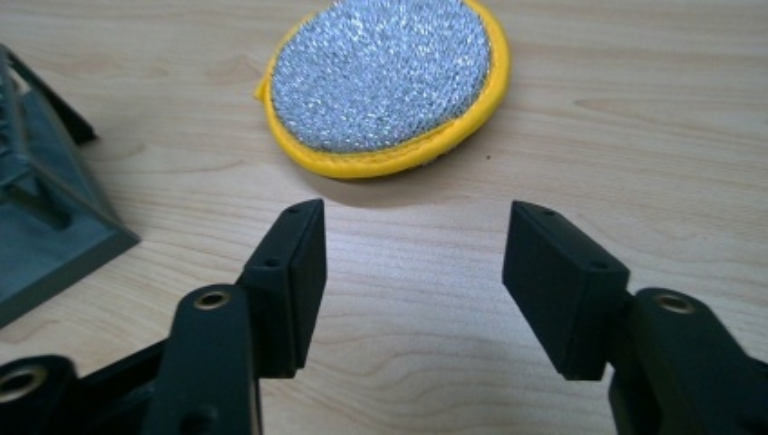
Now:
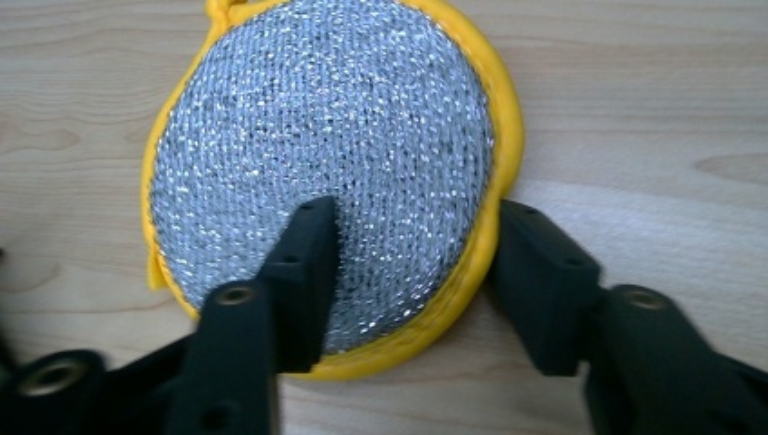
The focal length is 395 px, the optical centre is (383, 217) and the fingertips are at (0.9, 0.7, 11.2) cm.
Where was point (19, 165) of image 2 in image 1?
[115, 86]
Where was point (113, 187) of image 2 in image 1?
[192, 101]
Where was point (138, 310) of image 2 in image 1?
[206, 171]
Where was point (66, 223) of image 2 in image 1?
[151, 121]
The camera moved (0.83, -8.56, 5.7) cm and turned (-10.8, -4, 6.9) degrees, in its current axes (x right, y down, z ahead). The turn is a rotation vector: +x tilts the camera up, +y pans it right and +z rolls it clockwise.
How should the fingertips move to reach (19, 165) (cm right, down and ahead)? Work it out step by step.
Match in image 1: (115, 86)
Lens distortion: small
With the camera's turn undone = (115, 86) rotated by (10.8, 4, -6.9) degrees = (117, 39)
Shift in y = 39 − 165 = -126 px
Pixels from centre = 39 − 217 = -178 px
Depth = (focal length × move down − pixels from centre × move ahead) / shift = (395 × (-8.56) − (-178) × 5.7) / (-126) = (-3381.2 − (-1014.6)) / (-126) = -2366.6 / (-126) = 18.8 cm
Right of the camera ≈ -17.5 cm
Down from the camera ≈ -2.5 cm
Offset = (right, down, depth) − fingertips = (-17.5, -2.5, 18.8) − (0.9, 0.7, 11.2) = (-18.4, -3.2, 7.6) cm
Would closing now pinch that exact spot? no
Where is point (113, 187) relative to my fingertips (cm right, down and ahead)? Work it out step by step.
Match in image 1: (192, 101)
Lens distortion: small
With the camera's turn undone = (192, 101) rotated by (10.8, 4, -6.9) degrees = (196, 44)
Shift in y = 44 − 187 = -143 px
Pixels from centre = 44 − 217 = -173 px
Depth = (focal length × move down − pixels from centre × move ahead) / shift = (395 × (-8.56) − (-173) × 5.7) / (-143) = (-3381.2 − (-986.1)) / (-143) = -2395.1 / (-143) = 16.7 cm
Right of the camera = (x − centre x) × depth / focal length = (113 − 383) × 16.7 / 395 = -11.4 cm
Down from the camera = (y − centre y) × depth / focal length = (187 − 217) × 16.7 / 395 = -1.3 cm
Offset = (right, down, depth) − fingertips = (-11.4, -1.3, 16.7) − (0.9, 0.7, 11.2) = (-12.3, -2.0, 5.5) cm
Would closing now pinch that exact spot? no
